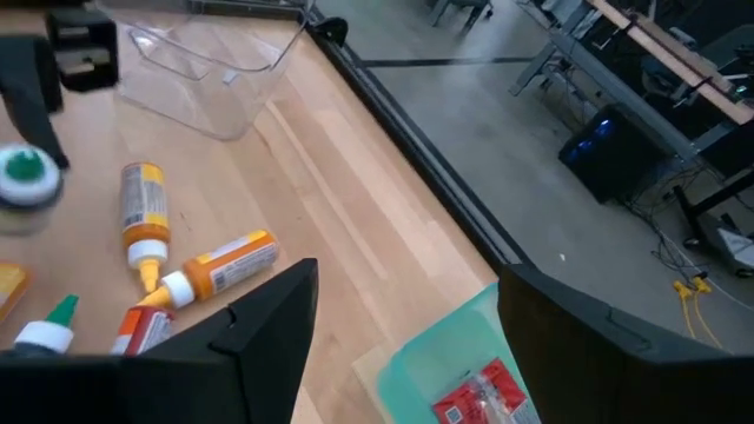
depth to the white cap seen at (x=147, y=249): 12 inches
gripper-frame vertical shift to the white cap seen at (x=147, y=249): Down by 3 inches
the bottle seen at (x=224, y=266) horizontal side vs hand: Left
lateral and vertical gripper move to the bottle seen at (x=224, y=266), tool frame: Left by 5 inches; down by 4 inches
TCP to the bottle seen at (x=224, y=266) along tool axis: 7 inches
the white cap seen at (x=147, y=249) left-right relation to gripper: Left
